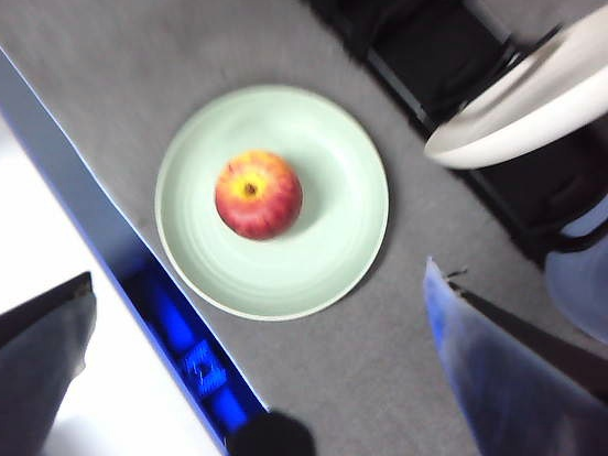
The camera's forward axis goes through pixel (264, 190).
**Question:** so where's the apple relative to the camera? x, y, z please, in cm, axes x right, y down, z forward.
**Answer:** (-0.4, 0.1, 38.6)

